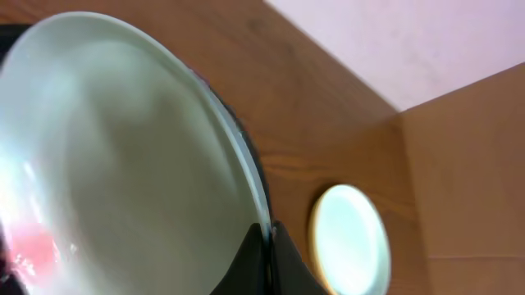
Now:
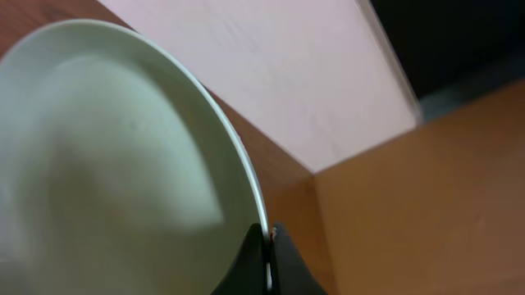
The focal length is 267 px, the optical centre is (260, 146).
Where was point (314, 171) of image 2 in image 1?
[400, 109]
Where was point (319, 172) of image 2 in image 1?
[406, 110]
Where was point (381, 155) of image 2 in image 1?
[500, 87]
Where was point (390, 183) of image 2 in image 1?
[509, 123]
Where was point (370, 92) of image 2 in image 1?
out of view
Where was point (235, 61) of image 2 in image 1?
out of view
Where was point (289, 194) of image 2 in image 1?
[370, 134]
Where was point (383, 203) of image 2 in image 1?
[495, 148]
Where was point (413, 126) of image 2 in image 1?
out of view
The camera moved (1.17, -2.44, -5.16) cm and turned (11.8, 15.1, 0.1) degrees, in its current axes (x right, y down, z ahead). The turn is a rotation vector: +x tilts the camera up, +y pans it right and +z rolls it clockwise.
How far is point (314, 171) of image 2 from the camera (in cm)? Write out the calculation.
Same point in image 1: (400, 109)
Lens distortion: small
Corrected for the turn = (400, 109) rotated by (-11.8, -15.1, -0.1) degrees = (319, 165)
Shift in y = 165 − 171 = -6 px, too small to triangulate
Depth ≈ 96.3 cm
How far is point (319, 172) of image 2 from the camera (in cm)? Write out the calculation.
Same point in image 1: (406, 110)
Lens distortion: small
Corrected for the turn = (406, 110) rotated by (-11.8, -15.1, -0.1) degrees = (324, 166)
Shift in y = 166 − 172 = -6 px, too small to triangulate
Depth ≈ 95.6 cm
